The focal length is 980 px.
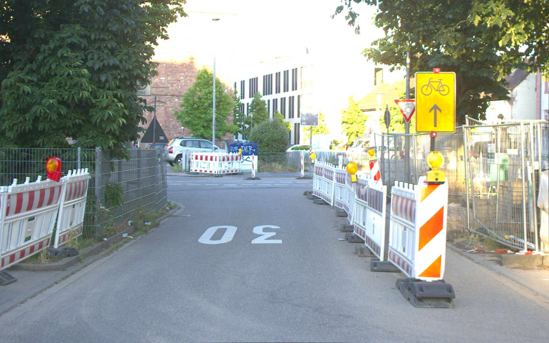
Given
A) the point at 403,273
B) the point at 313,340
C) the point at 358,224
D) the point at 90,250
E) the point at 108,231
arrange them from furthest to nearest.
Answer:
the point at 358,224
the point at 108,231
the point at 90,250
the point at 403,273
the point at 313,340

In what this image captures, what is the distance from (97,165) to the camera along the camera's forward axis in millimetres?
15551

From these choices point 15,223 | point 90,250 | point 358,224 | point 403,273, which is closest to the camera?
point 15,223

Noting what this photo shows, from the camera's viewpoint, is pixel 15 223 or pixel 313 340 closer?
pixel 313 340

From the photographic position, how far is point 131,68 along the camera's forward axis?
53.7 feet

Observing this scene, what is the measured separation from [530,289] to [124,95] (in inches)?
317

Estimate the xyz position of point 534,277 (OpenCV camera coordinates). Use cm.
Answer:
(329, 137, 1232)

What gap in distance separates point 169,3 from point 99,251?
15.0 meters

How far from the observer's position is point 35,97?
15286 millimetres

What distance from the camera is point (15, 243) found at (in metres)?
11.5

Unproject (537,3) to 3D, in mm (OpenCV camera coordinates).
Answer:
(4367, -2689, 16127)

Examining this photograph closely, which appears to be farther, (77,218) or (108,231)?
(108,231)

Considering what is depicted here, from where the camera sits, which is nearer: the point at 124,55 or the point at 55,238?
the point at 55,238

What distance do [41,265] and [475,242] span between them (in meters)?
7.02

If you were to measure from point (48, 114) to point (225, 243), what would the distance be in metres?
3.49

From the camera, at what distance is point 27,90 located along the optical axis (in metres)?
15.2

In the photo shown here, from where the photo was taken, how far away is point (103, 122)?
52.1 ft

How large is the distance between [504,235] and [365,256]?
8.10ft

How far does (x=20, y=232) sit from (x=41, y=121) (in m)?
4.22

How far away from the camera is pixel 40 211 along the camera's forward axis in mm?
12223

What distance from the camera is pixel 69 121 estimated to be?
1574 cm

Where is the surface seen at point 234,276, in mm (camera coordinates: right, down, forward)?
(-459, 1308, 11869)

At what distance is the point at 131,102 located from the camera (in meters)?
17.1
